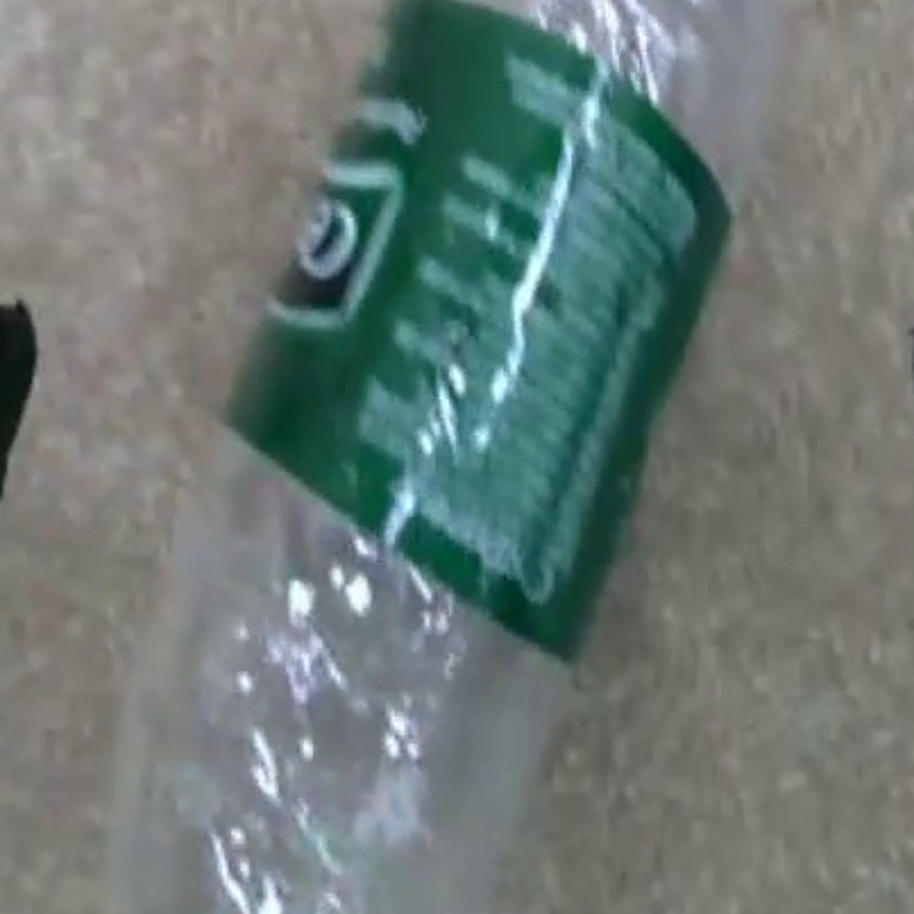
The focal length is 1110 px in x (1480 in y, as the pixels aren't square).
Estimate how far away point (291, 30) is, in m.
0.213
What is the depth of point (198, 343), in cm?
20.6
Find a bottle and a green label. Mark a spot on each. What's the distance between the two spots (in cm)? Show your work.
Bottle: at (345, 699), depth: about 14.5 cm
Green label: at (488, 295), depth: about 13.9 cm
Gap in the image plane: about 4.3 cm
Depth gap = 14.5 - 13.9 = 0.6 cm
Total distance = sqrt(gap in the image plane^2 + depth gap^2) = sqrt(4.3^2 + 0.6^2) = 4.3 cm
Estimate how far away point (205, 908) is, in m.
0.150
